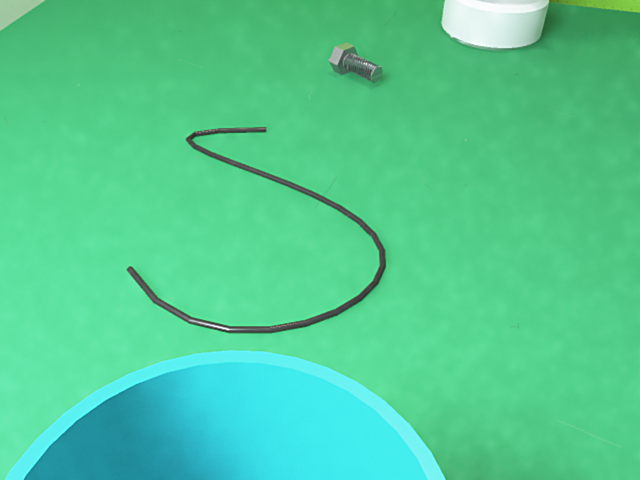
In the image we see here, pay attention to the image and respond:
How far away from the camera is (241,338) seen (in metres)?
0.293

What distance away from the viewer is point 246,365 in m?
0.148

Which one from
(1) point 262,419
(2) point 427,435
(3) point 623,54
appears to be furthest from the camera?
(3) point 623,54

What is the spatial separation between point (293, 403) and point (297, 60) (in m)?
0.388

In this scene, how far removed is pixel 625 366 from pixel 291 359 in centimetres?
19.5

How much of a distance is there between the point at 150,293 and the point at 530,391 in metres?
0.166

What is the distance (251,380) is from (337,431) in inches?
0.87

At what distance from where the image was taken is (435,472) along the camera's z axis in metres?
0.129

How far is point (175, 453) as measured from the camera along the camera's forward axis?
0.533 ft

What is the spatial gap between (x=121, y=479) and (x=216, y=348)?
5.23 inches

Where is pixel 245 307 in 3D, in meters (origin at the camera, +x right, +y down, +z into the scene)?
(-0.033, 0.030, 0.307)

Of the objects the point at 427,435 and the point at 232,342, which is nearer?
the point at 427,435

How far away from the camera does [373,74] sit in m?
0.467

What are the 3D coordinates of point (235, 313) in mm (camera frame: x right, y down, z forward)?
(-37, 32, 304)

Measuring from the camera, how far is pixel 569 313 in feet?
1.023

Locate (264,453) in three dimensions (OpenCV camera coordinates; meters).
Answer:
(-0.013, 0.052, 0.168)

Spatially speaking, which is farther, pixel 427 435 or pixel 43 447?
pixel 427 435

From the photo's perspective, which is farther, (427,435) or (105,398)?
(427,435)

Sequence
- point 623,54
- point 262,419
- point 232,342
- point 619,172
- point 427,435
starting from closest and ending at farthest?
point 262,419 → point 427,435 → point 232,342 → point 619,172 → point 623,54

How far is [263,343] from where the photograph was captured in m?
0.291

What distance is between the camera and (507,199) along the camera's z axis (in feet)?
1.242

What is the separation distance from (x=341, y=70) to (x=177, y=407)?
370 mm

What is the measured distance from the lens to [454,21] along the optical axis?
532mm
